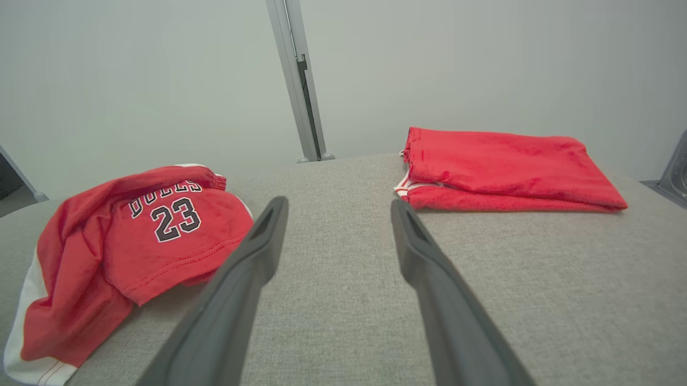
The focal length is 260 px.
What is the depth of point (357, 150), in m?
0.725
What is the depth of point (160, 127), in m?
0.706
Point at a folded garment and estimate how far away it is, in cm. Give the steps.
Pixel: (504, 169)
Opposite edges: (407, 167), (608, 179)
Apparent size = √((608 - 407)² + (179 - 167)²) = 201 px
Real size ≈ 20.0 cm
Distance from the camera = focal length × real size / apparent size = 260 × 20.0 / 201 = 25.9 cm
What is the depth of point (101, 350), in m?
0.188
